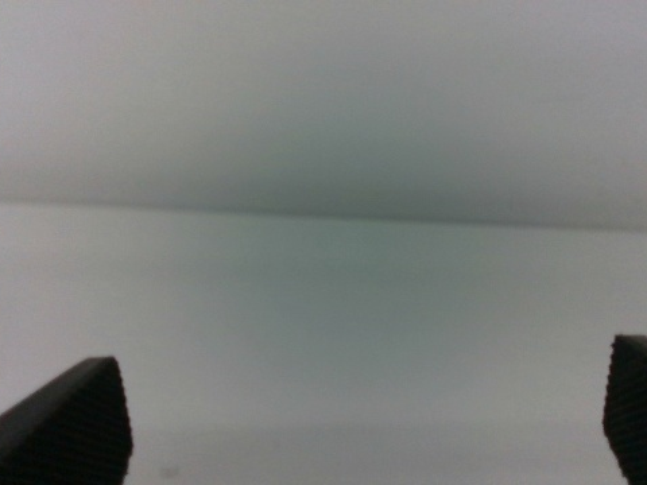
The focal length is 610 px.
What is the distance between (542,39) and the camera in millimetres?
592

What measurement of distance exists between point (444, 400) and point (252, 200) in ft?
1.093

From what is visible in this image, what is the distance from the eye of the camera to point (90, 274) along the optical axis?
0.472 metres

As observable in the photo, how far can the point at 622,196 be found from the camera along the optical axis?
26.75 inches

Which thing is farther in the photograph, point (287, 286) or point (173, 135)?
point (173, 135)

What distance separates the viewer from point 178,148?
0.616m

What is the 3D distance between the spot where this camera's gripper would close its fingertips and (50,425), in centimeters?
5.7

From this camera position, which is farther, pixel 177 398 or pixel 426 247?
pixel 426 247

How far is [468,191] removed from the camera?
0.664 meters

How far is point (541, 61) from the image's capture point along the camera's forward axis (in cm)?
60.2

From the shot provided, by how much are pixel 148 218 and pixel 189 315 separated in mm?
156

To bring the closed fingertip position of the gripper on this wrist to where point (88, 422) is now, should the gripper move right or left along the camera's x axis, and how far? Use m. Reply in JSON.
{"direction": "left", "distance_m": 0.049}

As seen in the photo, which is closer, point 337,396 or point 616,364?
point 616,364

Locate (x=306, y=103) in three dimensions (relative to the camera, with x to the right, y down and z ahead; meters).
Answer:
(-0.017, -0.138, 0.605)

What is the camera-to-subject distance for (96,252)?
0.500 meters

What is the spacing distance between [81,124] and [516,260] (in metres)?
0.436

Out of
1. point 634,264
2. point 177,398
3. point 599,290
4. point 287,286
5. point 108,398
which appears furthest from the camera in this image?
point 634,264

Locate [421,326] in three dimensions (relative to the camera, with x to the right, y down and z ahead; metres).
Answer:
(0.074, 0.063, 0.457)

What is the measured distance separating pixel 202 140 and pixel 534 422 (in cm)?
40.6

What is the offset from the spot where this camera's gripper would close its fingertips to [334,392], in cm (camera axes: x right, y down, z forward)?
(-0.3, 6.3, 26.7)

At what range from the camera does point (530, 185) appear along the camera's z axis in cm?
66.5

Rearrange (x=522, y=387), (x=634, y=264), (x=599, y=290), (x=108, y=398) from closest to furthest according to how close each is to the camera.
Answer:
(x=108, y=398)
(x=522, y=387)
(x=599, y=290)
(x=634, y=264)

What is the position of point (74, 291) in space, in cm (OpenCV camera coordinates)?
(-18.1, 3.6, 45.1)

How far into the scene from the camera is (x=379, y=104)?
611 mm

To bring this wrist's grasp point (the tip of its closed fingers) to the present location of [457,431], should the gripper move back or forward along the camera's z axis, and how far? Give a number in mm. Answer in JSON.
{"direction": "forward", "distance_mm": 250}

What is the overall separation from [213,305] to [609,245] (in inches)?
16.22

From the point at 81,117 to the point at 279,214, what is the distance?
21.1 centimetres
